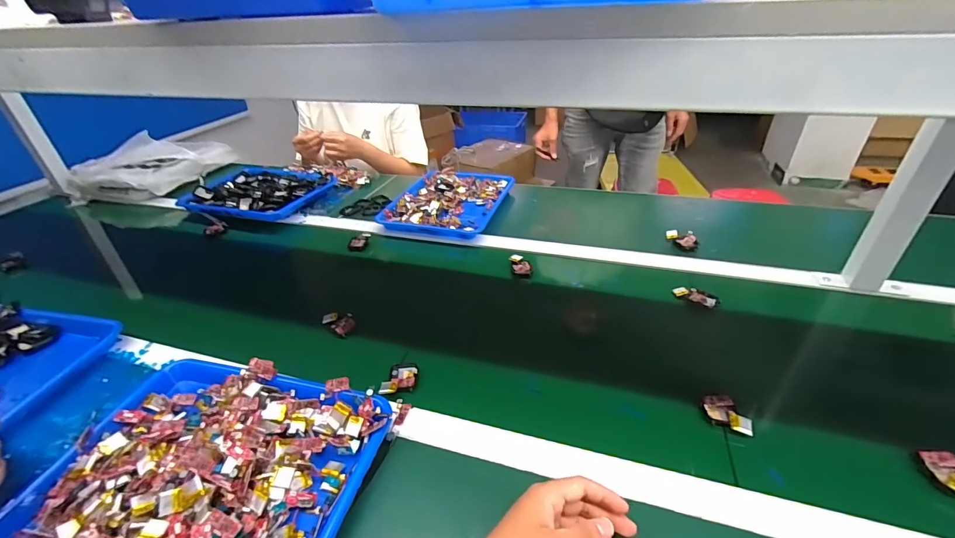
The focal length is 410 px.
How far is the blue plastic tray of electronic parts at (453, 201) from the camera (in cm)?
98.9
